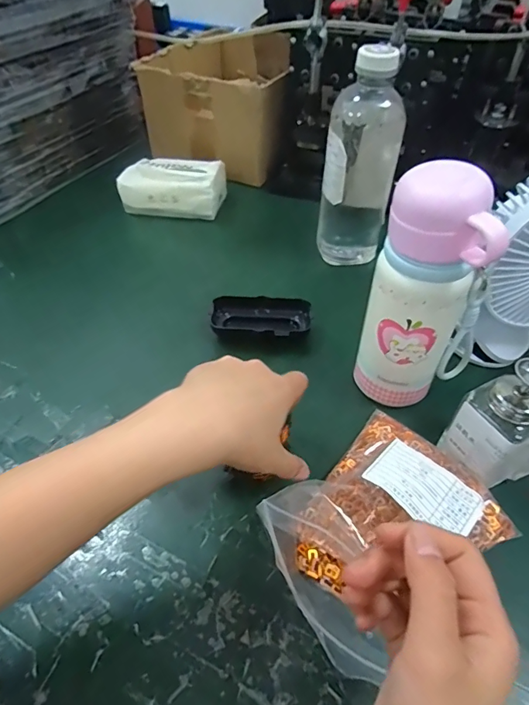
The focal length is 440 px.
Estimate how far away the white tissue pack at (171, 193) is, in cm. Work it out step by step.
Edges: (116, 186), (227, 191)
Real span ≈ 16.7 cm
Span in the image = sqrt((227 - 116)^2 + (191 - 186)^2) = 111 px
Depth = focal length * real span / span in the image = 440 * 16.7 / 111 = 66.2 cm
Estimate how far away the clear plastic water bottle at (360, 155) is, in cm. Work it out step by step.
Edges: (380, 43), (345, 266)
Real span ≈ 26.6 cm
Span in the image = sqrt((380 - 345)^2 + (266 - 43)^2) = 226 px
Depth = focal length * real span / span in the image = 440 * 26.6 / 226 = 51.8 cm
